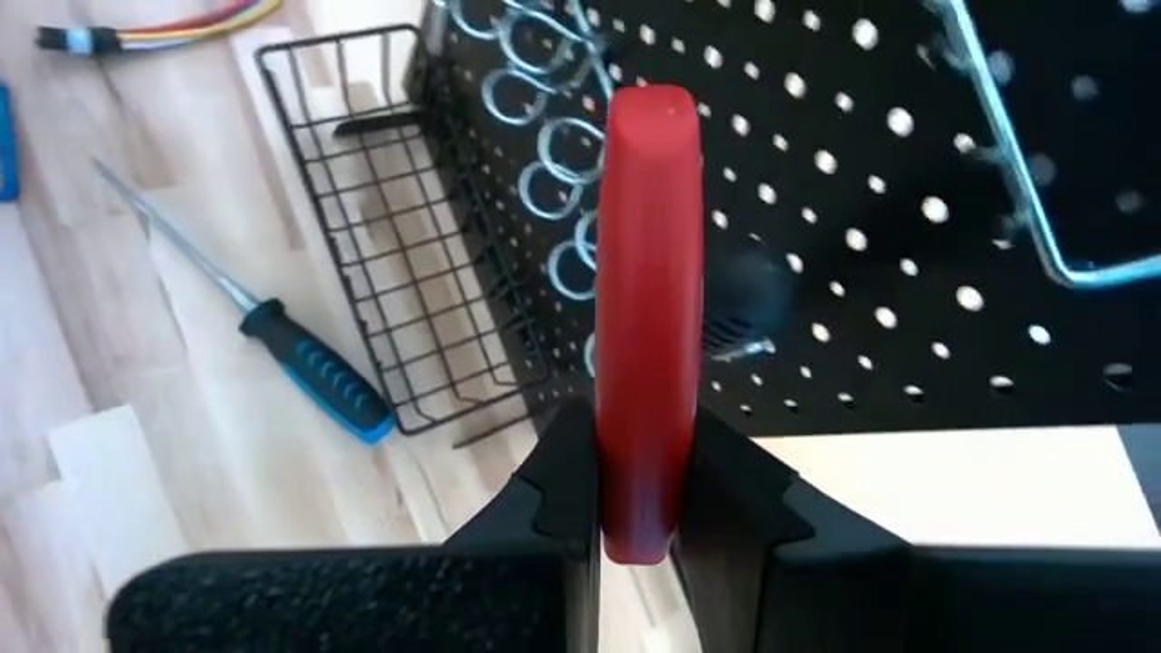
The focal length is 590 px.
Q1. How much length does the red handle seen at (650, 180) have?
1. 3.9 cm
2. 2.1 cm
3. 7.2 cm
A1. 3.

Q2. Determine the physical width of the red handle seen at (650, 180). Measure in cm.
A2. 1.4 cm

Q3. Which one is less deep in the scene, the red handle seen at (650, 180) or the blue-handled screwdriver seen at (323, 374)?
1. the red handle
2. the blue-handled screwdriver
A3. 1.

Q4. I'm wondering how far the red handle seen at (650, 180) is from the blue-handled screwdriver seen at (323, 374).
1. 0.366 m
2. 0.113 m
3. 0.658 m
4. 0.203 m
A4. 1.

